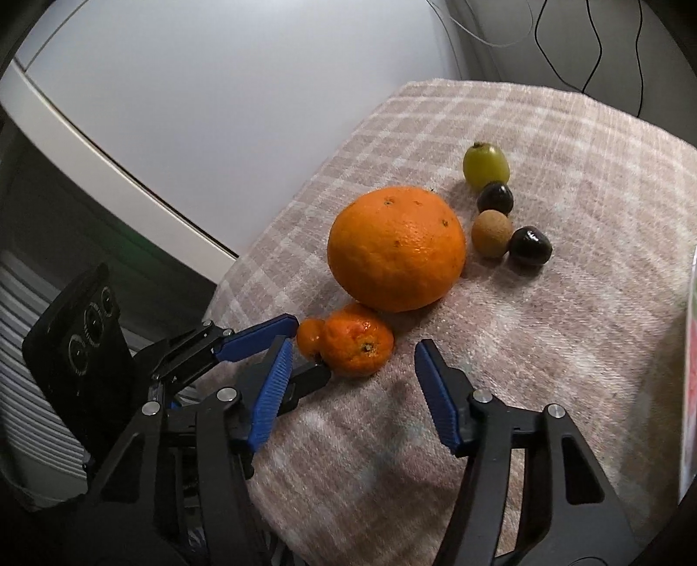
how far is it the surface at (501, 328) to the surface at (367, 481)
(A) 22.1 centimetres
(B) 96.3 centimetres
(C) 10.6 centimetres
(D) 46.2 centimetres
(C)
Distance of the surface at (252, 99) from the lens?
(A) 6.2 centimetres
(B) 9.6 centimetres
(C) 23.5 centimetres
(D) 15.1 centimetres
(C)
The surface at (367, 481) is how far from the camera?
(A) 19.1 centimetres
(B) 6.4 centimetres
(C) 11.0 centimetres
(C)
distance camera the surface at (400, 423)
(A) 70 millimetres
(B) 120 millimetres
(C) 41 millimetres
(B)
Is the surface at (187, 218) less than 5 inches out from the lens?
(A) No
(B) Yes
(A)
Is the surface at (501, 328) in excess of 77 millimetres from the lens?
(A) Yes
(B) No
(A)
